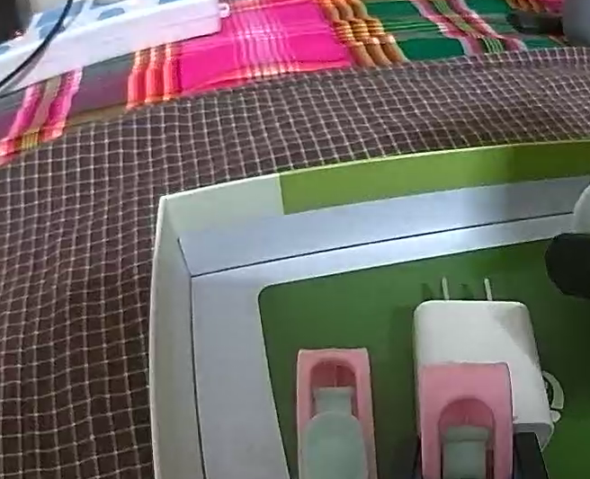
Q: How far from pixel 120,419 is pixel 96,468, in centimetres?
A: approximately 1.6 centimeters
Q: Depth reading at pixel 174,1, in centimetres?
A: approximately 32.3 centimeters
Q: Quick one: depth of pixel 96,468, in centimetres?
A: approximately 14.0 centimeters
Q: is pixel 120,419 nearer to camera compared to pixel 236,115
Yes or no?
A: yes
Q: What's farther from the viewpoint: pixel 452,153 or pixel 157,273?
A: pixel 452,153
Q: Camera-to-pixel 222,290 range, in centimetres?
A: approximately 17.8 centimeters
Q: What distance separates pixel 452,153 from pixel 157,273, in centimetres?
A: approximately 9.5 centimeters
